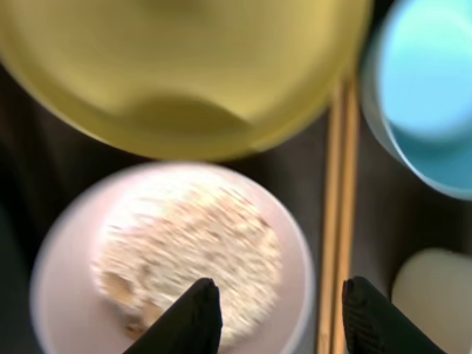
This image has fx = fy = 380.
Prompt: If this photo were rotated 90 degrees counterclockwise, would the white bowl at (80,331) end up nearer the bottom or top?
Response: Bottom.

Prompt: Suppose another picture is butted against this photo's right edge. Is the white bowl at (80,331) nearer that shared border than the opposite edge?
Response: No.

